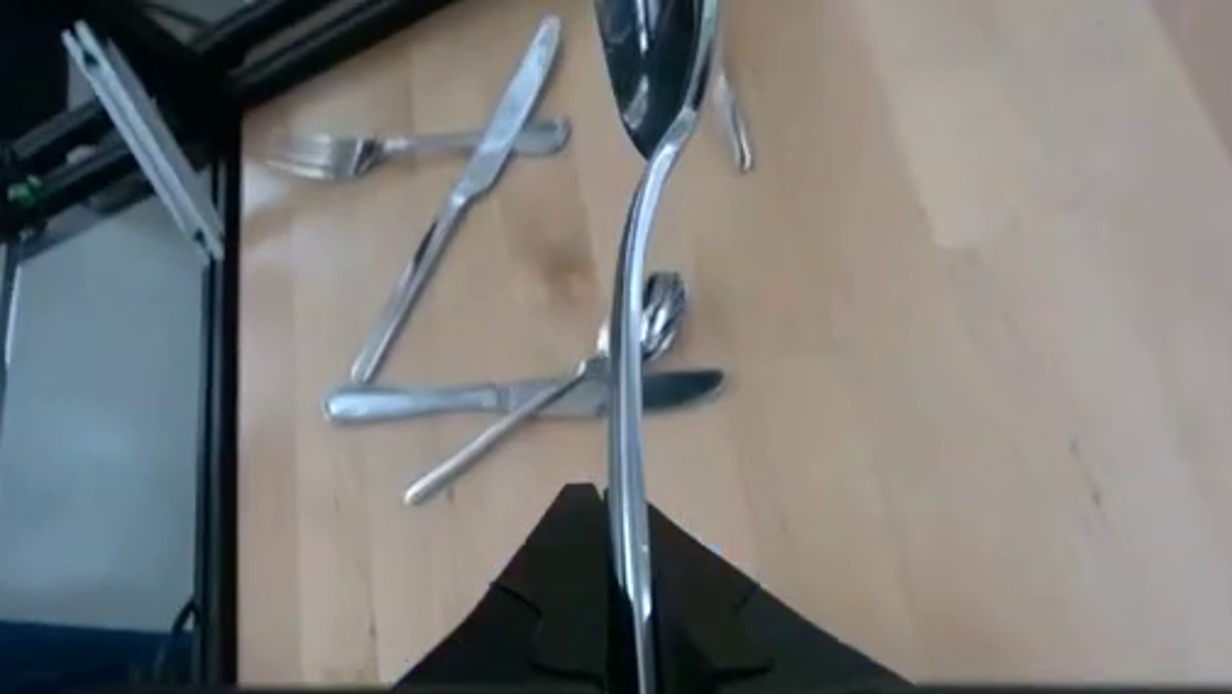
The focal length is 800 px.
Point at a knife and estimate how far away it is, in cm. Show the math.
Pixel: (529, 81)
Edges: (363, 382), (561, 25)
Span in the image = √((561 - 363)² + (382 - 25)²) = 408 px
Actual span ≈ 22.1 cm
Depth = focal length · actual span / span in the image = 800 · 22.1 / 408 = 43.3 cm
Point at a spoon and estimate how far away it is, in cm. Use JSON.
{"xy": [663, 287], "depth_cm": 35.7}
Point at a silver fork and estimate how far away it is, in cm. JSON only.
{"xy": [326, 157], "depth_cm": 49.0}
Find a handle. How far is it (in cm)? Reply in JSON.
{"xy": [360, 401], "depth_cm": 42.2}
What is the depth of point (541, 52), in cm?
43.1
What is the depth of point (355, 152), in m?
0.476
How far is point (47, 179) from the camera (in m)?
0.615
